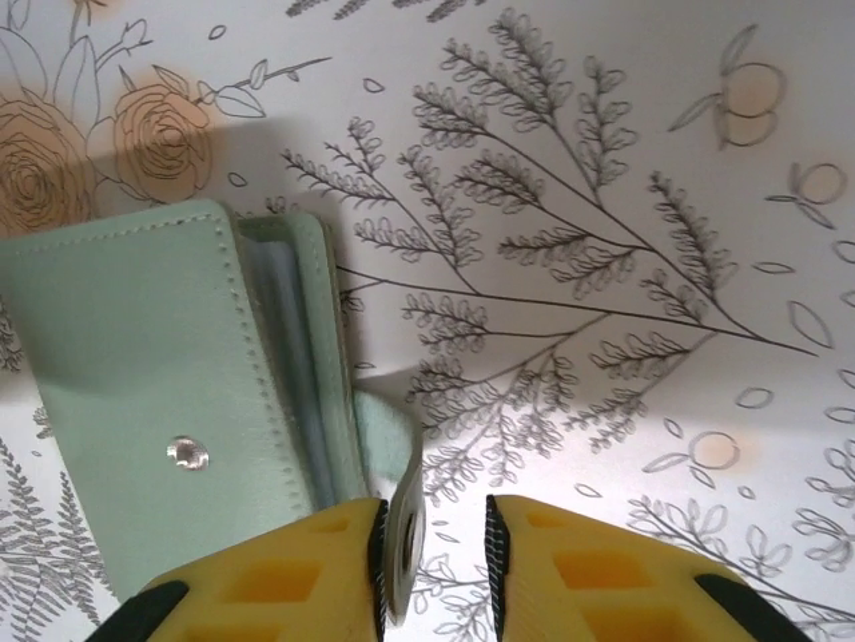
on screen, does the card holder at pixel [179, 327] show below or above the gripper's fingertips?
above
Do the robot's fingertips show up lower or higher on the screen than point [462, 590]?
higher
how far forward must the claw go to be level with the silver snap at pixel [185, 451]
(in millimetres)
~24 millimetres
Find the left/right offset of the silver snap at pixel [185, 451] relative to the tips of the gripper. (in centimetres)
left: 5.6 centimetres
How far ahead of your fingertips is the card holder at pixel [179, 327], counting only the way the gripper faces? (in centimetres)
~2.7 centimetres
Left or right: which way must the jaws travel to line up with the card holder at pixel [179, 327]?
left
